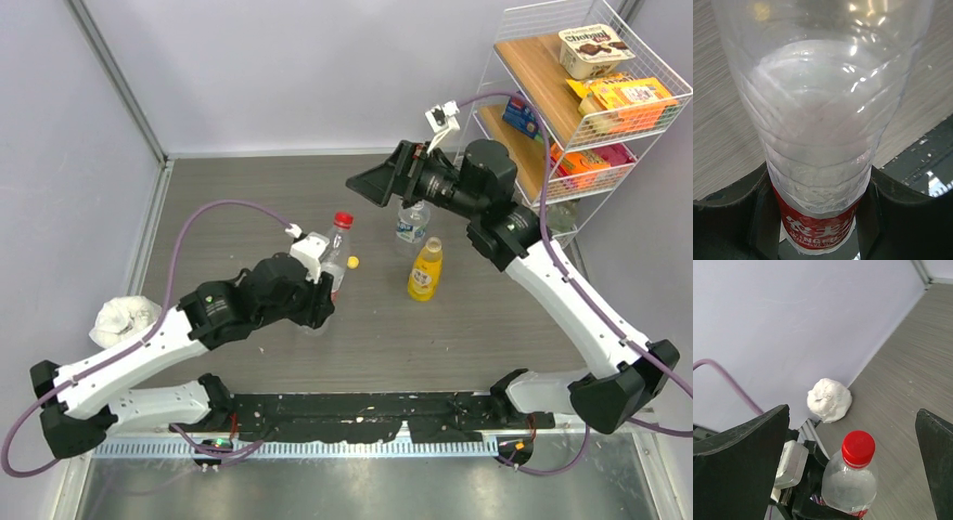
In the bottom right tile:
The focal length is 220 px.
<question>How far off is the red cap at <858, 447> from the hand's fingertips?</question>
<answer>The separation between the fingertips and the red cap at <858, 447> measures 65 mm.</answer>
